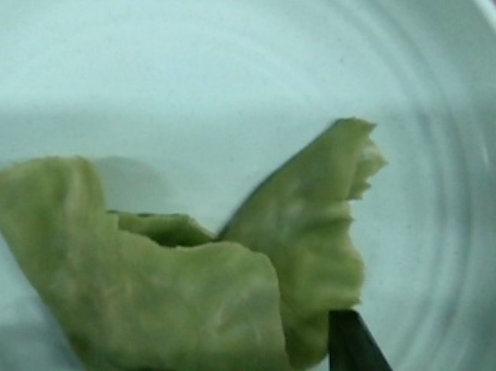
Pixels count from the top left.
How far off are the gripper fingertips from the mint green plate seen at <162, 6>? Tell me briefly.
The gap is 8.8 cm.
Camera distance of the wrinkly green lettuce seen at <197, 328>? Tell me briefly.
Estimated at 12.7 cm.
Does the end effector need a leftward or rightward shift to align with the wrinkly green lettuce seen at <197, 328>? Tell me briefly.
I'd say right.
